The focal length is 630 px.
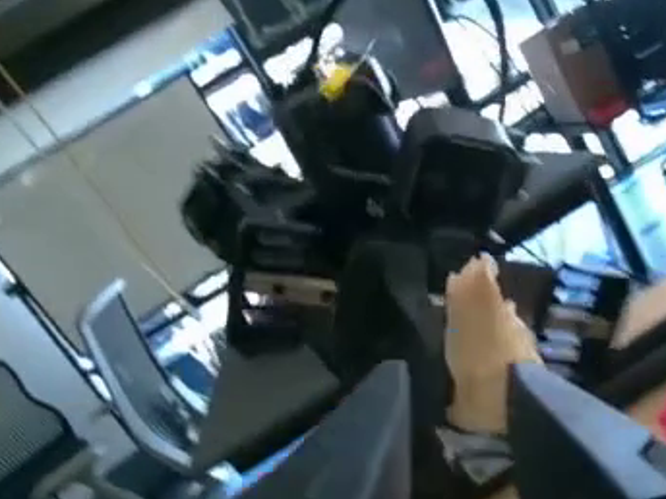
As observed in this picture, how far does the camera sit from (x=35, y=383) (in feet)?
11.312

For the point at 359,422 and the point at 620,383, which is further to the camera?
the point at 620,383

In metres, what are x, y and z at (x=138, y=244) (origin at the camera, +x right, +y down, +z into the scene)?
(-0.961, -0.018, 3.288)

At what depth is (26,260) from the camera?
3.259 meters

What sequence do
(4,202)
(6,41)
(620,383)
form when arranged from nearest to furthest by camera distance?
(620,383) < (4,202) < (6,41)

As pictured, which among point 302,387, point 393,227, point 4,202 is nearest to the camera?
point 393,227

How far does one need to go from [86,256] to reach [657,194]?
3099 millimetres

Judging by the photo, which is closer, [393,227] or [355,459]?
[355,459]

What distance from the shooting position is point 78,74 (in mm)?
3655

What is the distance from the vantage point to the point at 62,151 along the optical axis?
10.668ft

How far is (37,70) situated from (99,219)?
0.999 metres

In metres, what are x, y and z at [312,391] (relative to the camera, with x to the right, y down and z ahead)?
(-0.028, 0.216, 0.948)

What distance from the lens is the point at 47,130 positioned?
11.957ft

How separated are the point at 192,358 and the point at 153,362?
0.693 meters

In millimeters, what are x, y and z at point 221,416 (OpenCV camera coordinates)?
(-186, 287, 1086)

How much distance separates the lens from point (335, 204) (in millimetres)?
343

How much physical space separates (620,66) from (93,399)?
9.960 feet

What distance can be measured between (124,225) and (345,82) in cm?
313.3

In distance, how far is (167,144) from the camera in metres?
3.289

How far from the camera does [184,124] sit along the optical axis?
10.811ft

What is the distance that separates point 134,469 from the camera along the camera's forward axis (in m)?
2.015

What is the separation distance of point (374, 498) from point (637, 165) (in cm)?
398.7

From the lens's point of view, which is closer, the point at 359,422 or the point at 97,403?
the point at 359,422
